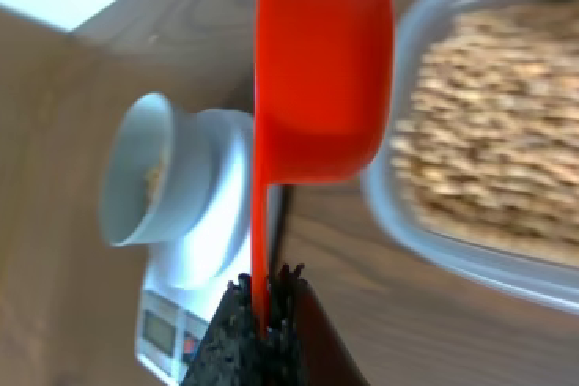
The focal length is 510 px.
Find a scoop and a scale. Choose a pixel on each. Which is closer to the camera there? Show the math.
Scoop: at (324, 0), depth ≈ 9.7 cm
Scale: at (194, 262), depth ≈ 37.6 cm
Depths: 9.7 < 37.6
Closer to the camera: scoop
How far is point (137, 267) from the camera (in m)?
0.54
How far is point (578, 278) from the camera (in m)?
0.14
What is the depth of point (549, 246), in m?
0.17
